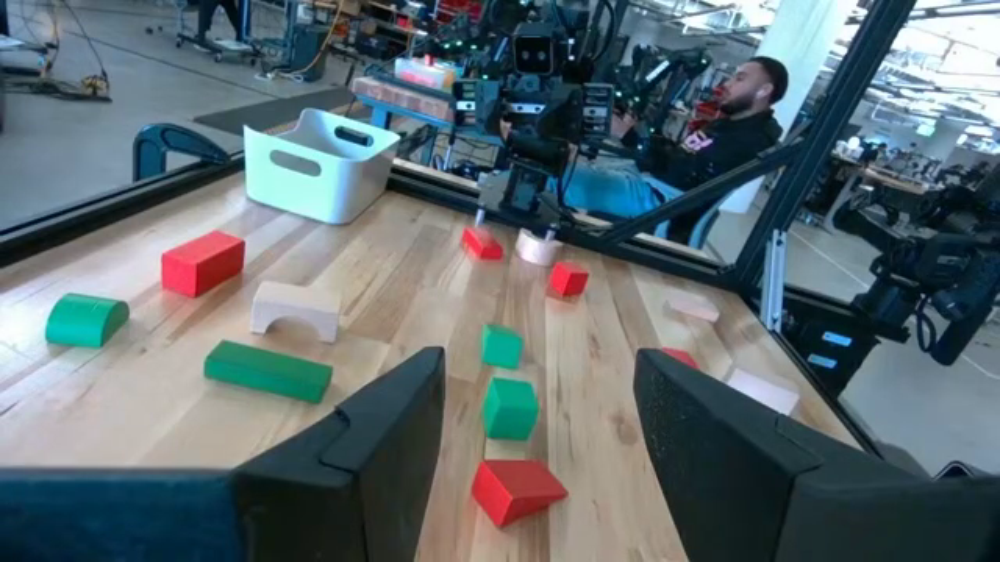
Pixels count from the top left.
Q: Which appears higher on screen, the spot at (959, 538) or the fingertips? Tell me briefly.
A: The fingertips are higher in the 2D image.
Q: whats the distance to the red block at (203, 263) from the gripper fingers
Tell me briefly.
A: Approximately 15 in.
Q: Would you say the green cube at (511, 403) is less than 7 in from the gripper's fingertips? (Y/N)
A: N
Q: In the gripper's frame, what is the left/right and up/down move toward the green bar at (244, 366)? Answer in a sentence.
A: Move the gripper 7 in to the left and 4 in down.
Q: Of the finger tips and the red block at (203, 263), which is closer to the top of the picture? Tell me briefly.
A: The red block at (203, 263) is closer to the top edge than the finger tips.
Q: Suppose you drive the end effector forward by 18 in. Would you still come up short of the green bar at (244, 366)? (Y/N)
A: N
